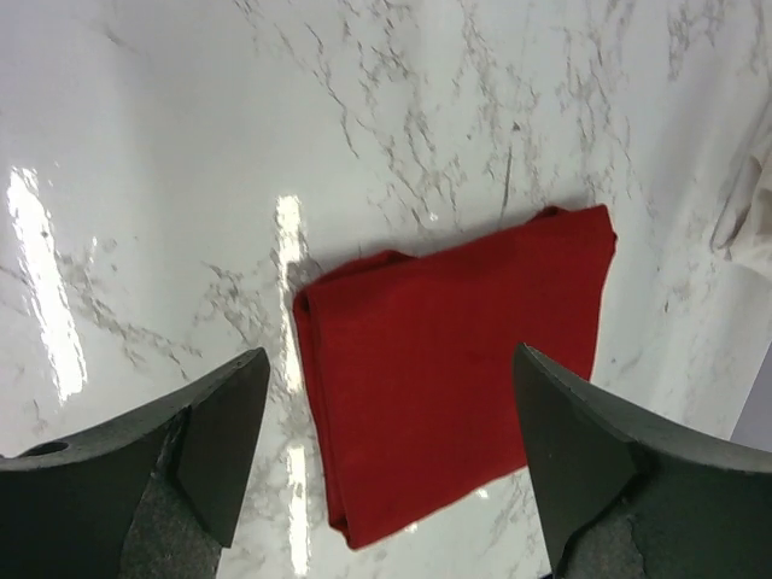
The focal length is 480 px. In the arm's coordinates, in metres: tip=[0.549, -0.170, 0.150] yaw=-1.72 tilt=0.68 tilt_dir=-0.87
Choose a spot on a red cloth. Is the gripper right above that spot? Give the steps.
Red cloth: pixel (408, 338)
Spot straight below the gripper: (274, 244)
Offset right in the picture ≈ 0.078 m
Offset up in the picture ≈ -0.072 m
Picture right, in the arm's axes = (cos(yaw), sin(yaw)) = (cos(-1.72), sin(-1.72)) = (-0.149, -0.989)
Picture up, in the arm's axes = (-sin(yaw), cos(yaw)) = (0.989, -0.149)
Move = offset right × picture right + offset up × picture up = 0.078 × (-0.149, -0.989) + (-0.072) × (0.989, -0.149) = (-0.083, -0.066) m
New position = tip + move = (0.549, -0.170) + (-0.083, -0.066) = (0.466, -0.236) m
Distance to move = √((-0.083)² + (-0.066)²) = 0.106 m
Lined up (within 0.02 m)? 0.106 ≥ 0.02, so no
